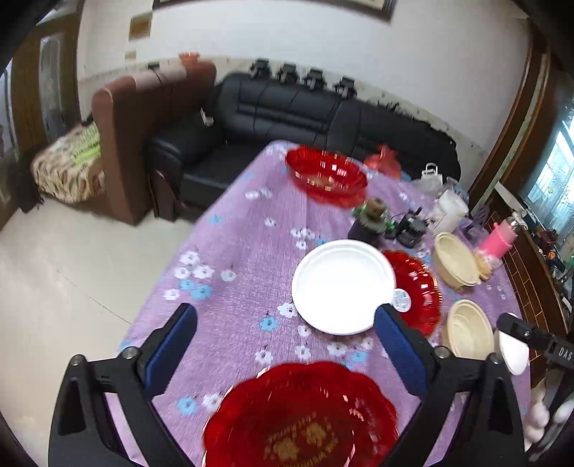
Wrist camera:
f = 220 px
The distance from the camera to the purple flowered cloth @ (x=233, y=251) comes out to 321 mm.
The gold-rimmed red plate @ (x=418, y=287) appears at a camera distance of 334 mm.
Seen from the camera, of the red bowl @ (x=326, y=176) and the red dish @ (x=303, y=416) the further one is the red bowl.
